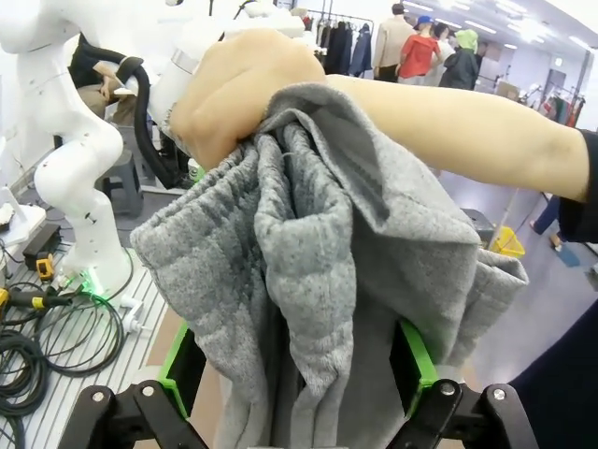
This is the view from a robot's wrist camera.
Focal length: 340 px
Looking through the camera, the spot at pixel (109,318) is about 70 centimetres away.
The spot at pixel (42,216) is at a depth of 86 centimetres.
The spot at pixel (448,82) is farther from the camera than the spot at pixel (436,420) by 336 centimetres.
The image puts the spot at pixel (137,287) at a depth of 80 centimetres.
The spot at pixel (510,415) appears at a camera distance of 7 centimetres.
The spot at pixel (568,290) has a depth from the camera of 214 centimetres.
